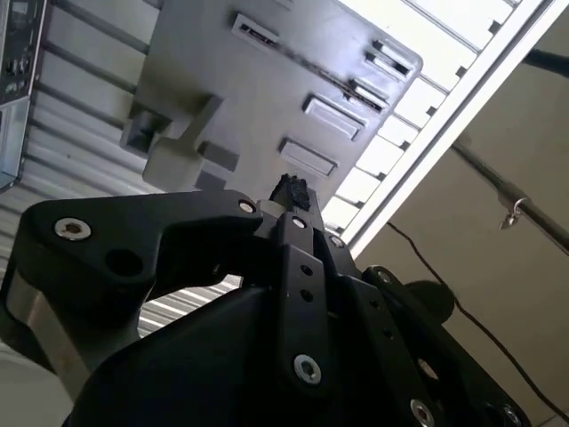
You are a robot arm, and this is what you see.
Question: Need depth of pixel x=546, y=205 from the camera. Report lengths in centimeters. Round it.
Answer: 132

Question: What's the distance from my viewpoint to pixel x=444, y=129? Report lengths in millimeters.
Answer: 344

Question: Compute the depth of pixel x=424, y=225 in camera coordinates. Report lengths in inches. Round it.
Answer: 54

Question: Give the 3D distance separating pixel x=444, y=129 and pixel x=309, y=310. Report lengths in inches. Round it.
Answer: 13

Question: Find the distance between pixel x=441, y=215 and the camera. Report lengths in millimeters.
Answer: 1353

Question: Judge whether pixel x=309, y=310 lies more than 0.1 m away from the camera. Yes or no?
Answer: no

